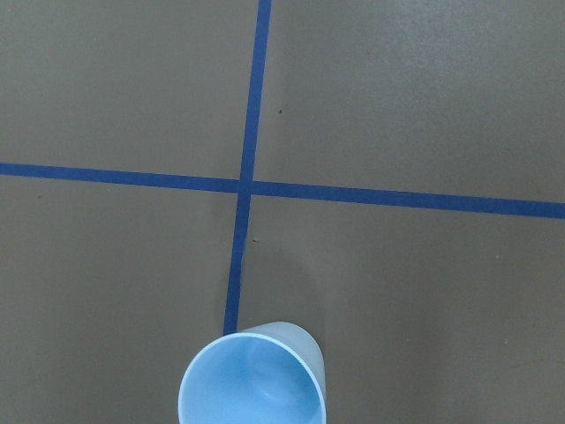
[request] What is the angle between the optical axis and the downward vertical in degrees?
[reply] 12 deg
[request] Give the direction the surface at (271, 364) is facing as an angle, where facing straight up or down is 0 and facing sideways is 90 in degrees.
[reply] 0 deg
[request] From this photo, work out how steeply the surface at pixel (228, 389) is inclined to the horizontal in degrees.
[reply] 85 deg
